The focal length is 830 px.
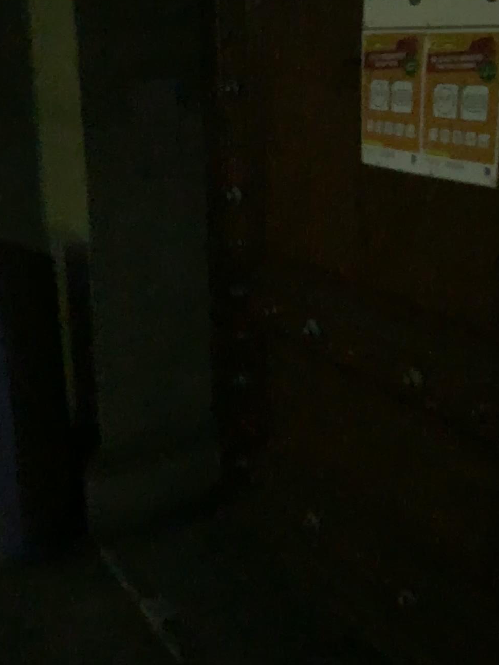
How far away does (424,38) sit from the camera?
1.66 metres

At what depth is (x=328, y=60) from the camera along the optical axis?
1.96 metres

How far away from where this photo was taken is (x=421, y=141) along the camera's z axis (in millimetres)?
1736

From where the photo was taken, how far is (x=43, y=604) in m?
2.38

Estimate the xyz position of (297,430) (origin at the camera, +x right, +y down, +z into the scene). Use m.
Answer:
(0.14, 0.29, 2.44)

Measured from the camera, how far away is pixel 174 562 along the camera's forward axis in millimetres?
2515

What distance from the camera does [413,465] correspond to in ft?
6.55

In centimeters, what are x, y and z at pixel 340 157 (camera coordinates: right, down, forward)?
(22, -43, 200)

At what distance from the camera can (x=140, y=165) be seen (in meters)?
2.44

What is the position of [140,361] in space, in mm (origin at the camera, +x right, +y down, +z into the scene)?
(-344, 90, 2627)

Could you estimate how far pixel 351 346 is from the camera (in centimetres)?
212

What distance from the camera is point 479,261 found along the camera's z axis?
1.68 metres
